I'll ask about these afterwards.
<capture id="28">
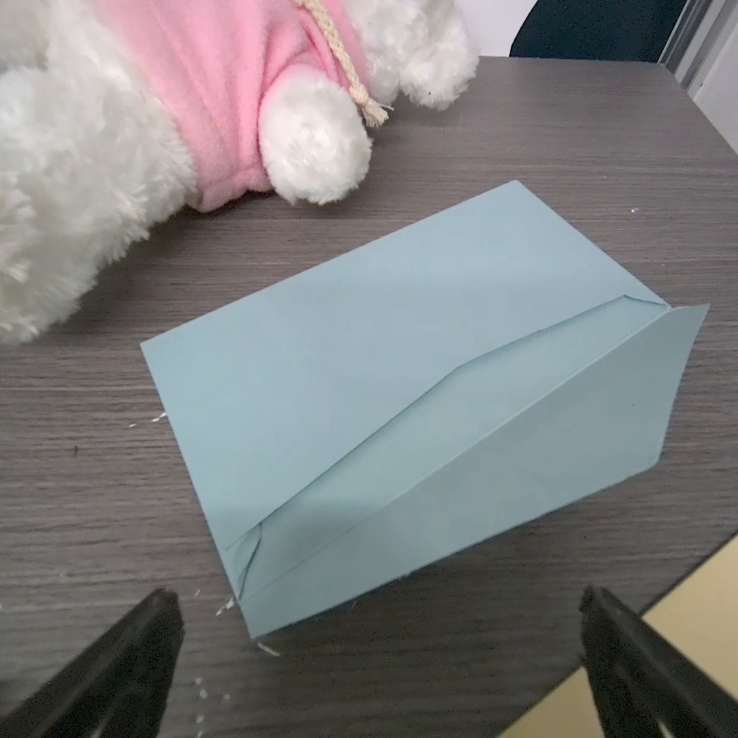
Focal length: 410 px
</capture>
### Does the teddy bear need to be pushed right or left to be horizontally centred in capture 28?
right

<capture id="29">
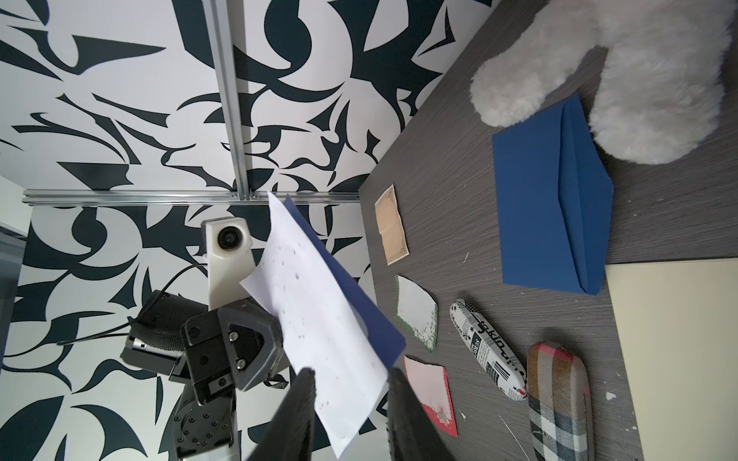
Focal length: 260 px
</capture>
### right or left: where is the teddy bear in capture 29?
right

